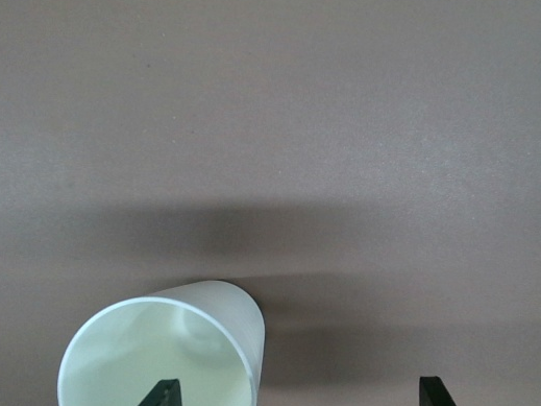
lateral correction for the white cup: Left.
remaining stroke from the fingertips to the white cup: 6.7 centimetres.
